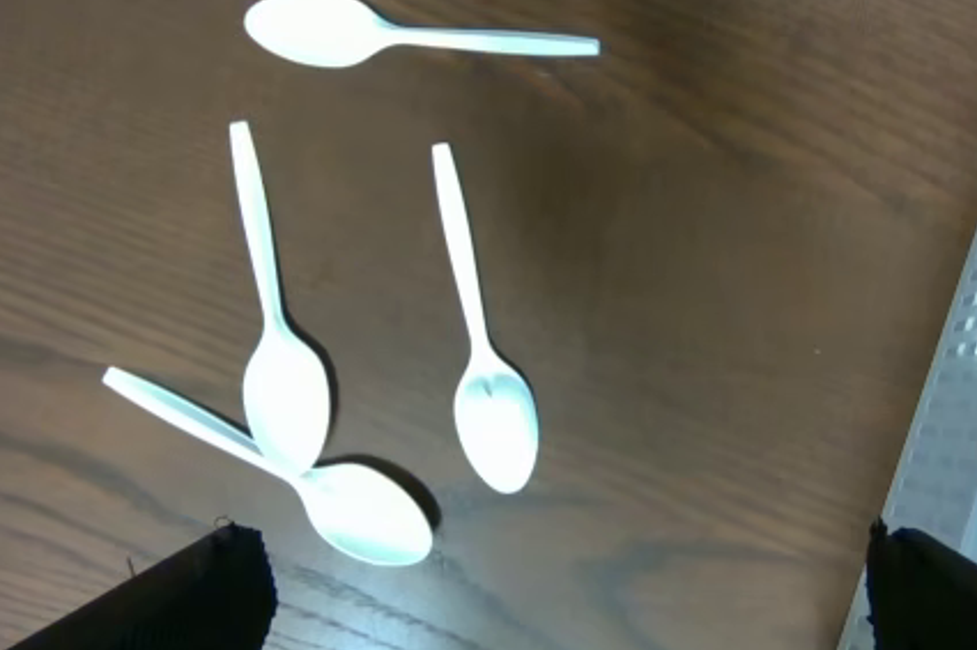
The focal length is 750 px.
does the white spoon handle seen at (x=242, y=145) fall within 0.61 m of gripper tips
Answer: Yes
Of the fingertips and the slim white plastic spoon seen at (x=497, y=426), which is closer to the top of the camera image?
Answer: The slim white plastic spoon seen at (x=497, y=426).
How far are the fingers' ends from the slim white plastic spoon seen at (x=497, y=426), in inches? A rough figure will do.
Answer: Roughly 10 in.
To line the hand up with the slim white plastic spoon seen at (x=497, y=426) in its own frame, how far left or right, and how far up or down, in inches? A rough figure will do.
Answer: Left by 1 in; down by 5 in.
